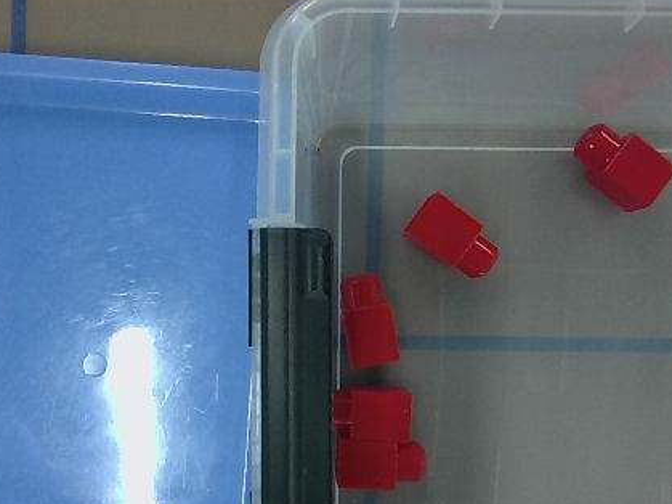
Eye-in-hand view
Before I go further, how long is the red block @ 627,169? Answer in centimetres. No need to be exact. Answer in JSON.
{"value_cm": 6}
